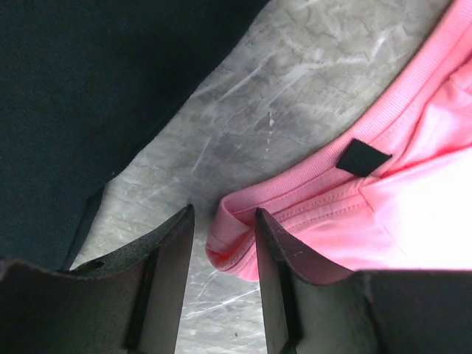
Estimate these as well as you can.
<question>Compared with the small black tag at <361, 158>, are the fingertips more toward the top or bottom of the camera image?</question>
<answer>Bottom</answer>
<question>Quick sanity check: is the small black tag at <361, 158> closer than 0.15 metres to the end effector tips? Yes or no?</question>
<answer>Yes</answer>
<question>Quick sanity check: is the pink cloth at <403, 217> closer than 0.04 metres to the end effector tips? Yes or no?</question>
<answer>No</answer>
